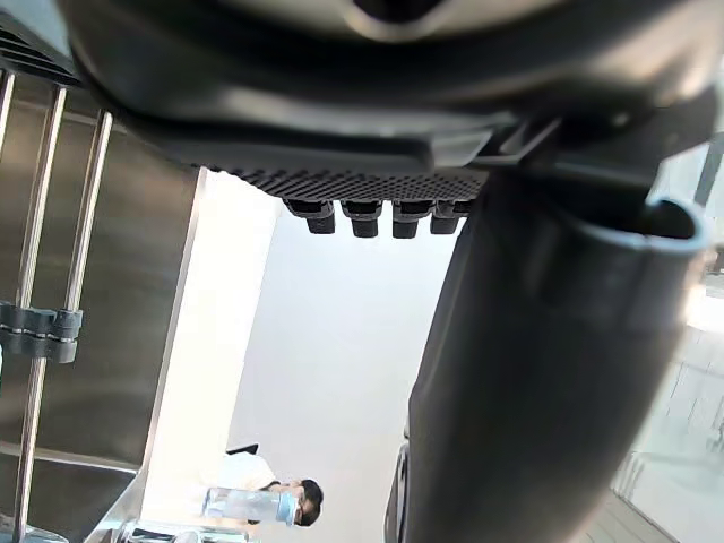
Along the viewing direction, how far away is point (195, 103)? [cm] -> 4.4 cm
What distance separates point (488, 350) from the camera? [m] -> 0.049 m
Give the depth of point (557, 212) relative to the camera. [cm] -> 4.2 cm
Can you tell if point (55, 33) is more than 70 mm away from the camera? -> yep
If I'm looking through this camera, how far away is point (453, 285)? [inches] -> 2.2 in
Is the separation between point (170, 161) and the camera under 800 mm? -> yep
